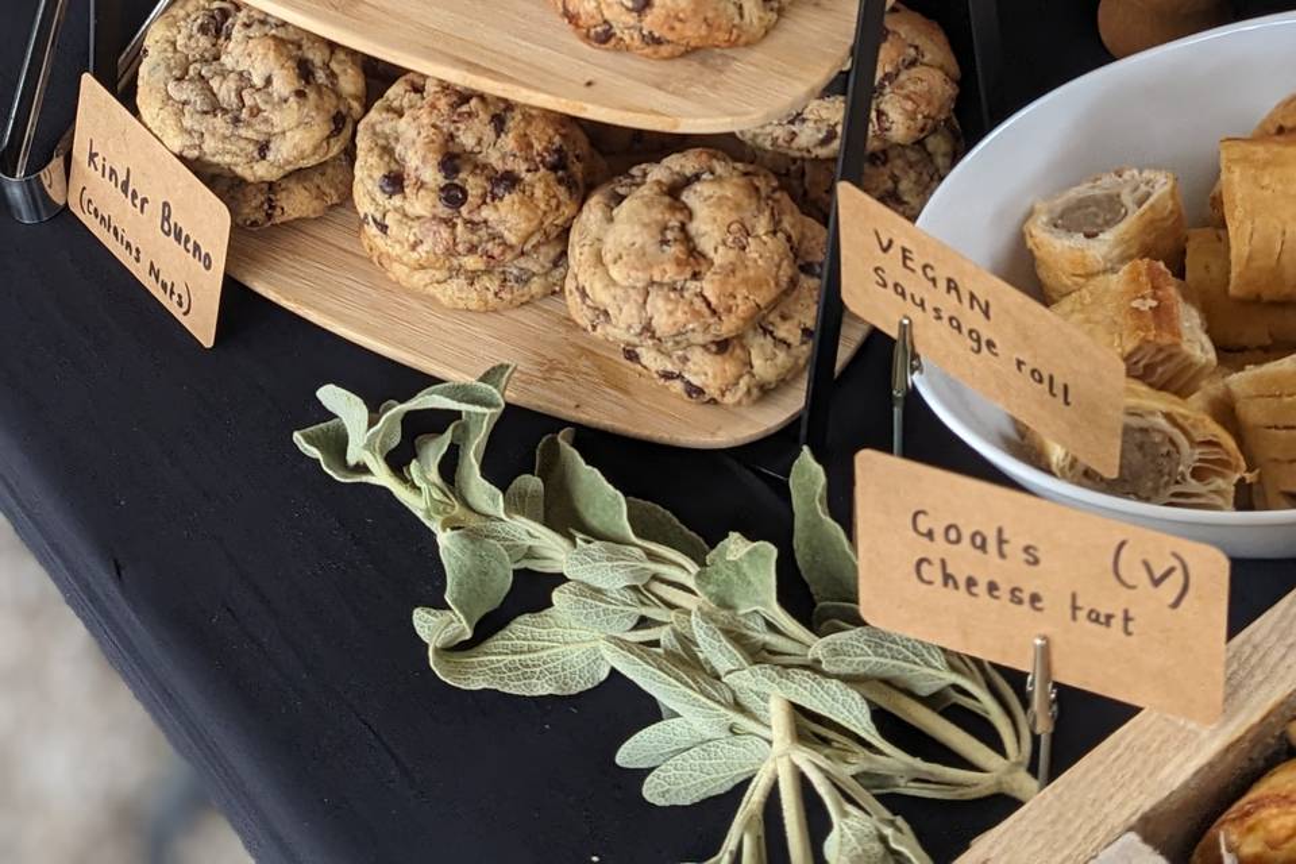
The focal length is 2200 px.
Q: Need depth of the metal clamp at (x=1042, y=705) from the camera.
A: 520 mm.
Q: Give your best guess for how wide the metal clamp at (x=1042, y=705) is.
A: 7 mm.
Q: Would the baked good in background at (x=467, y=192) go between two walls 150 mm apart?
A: Yes.
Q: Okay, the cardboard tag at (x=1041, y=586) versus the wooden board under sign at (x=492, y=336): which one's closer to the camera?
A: The cardboard tag.
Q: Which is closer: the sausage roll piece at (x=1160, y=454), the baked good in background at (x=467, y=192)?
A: The sausage roll piece.
